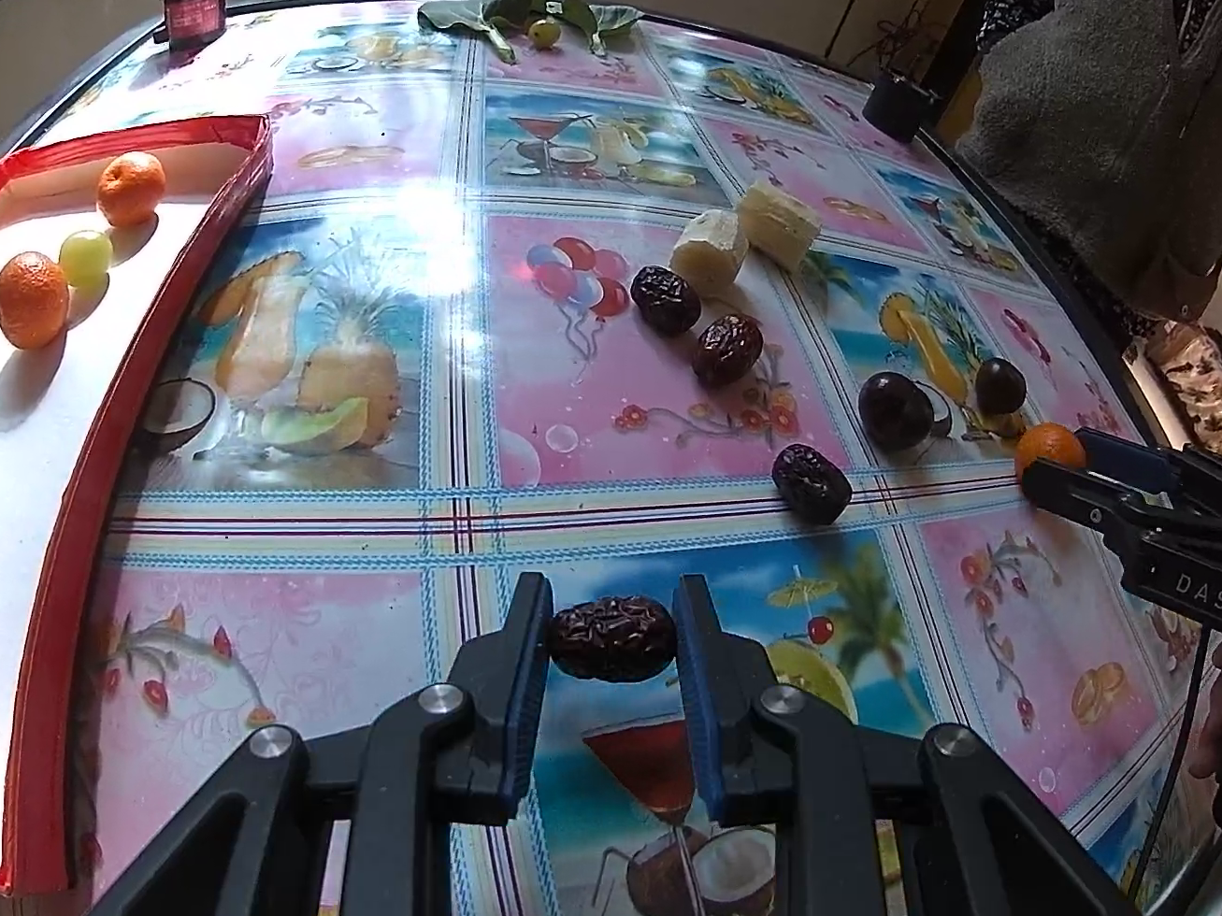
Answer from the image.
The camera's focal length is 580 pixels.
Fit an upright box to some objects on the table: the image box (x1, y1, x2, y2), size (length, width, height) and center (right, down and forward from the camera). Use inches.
1. dark purple grape: [771, 444, 852, 525], [1.0, 0.6, 0.7], [2.4, 0.4, 6.8] in
2. dark purple grape: [692, 314, 764, 388], [1.0, 0.7, 0.7], [1.6, -1.4, 7.7] in

